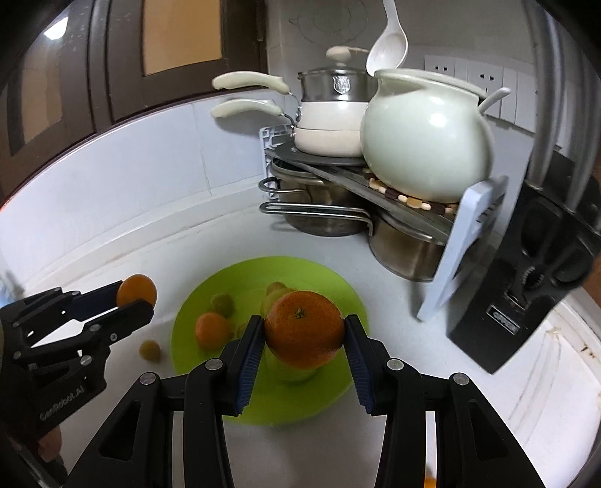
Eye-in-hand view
(1) From this photo, how wide is the orange located at (x=303, y=324)?
Solution: 3.8cm, roughly.
(2) How far does the camera sit from the green plate?
Solution: Roughly 17.9cm.
